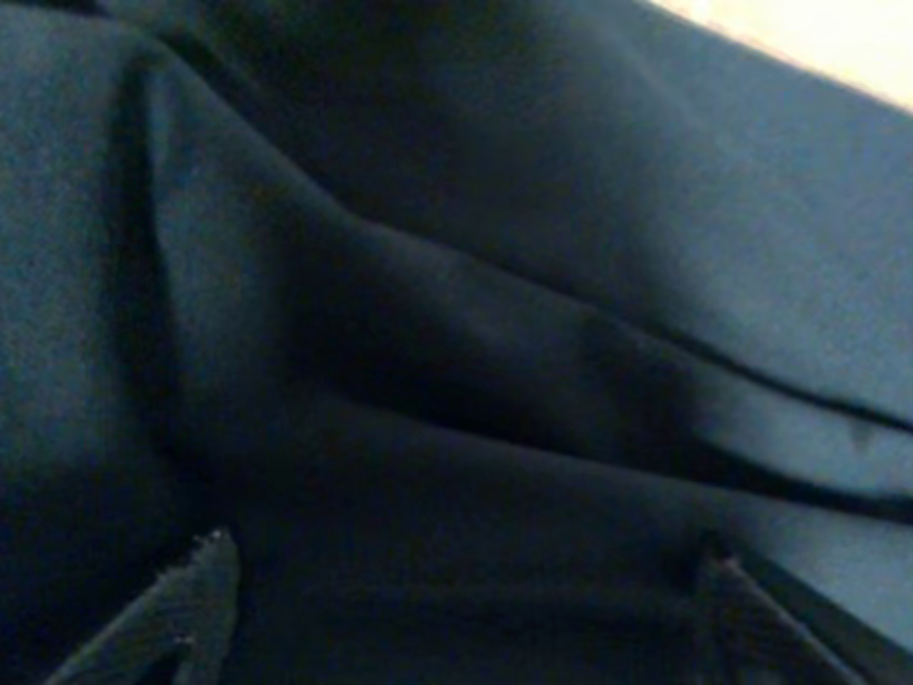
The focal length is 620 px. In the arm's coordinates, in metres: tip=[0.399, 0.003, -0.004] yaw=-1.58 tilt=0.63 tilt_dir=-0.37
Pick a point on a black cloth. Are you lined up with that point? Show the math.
Black cloth: at (472, 293)
Going straight down, the gripper lands at: (430, 545)
Error right in the picture ~ 0.008 m
Error up in the picture ~ 0.045 m
Picture right, in the arm's axes = (cos(yaw), sin(yaw)) = (cos(-1.58), sin(-1.58)) = (-0.009, -1.000)
Picture up, in the arm's axes = (-sin(yaw), cos(yaw)) = (1.000, -0.009)
Move = error right * picture right + error up * picture up = 0.008 * (-0.009, -1.000) + 0.045 * (1.000, -0.009) = (0.045, -0.008) m
Target = tip + move = (0.399, 0.003) + (0.045, -0.008) = (0.444, -0.005) m
Distance to move = sqrt(0.045**2 + (-0.008)**2) = 0.046 m
Lined up (within 0.02 m)? 0.046 >= 0.02, so no
